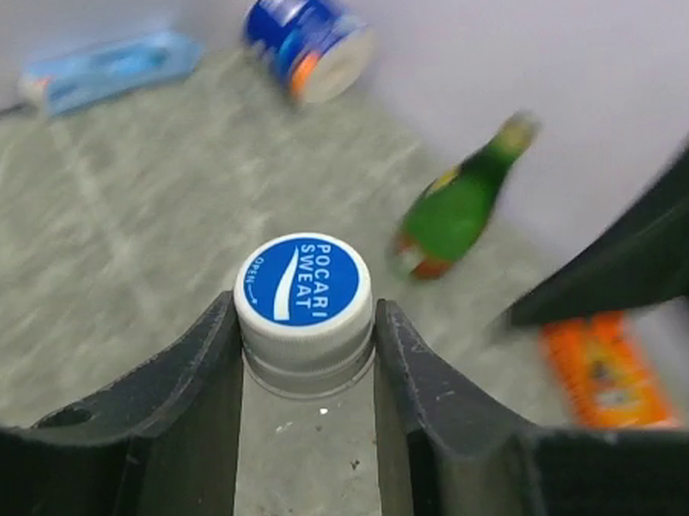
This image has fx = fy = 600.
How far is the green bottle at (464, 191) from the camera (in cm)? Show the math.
Physical span ≈ 5.2 cm
Endpoints: (442, 175), (492, 211)
Span in pixels = √((492 − 442)² + (211 − 175)²) = 62 px
Distance from the camera = focal length × physical span / span in pixels = 600 × 5.2 / 62 = 50.3 cm
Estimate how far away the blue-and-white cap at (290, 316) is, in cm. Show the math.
Physical span ≈ 2.7 cm
Endpoints: (241, 322), (372, 308)
Span in pixels = √((372 − 241)² + (322 − 308)²) = 132 px
Distance from the camera = focal length × physical span / span in pixels = 600 × 2.7 / 132 = 12.3 cm
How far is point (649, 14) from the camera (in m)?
0.543
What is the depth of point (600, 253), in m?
0.223
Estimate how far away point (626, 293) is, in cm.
23.5
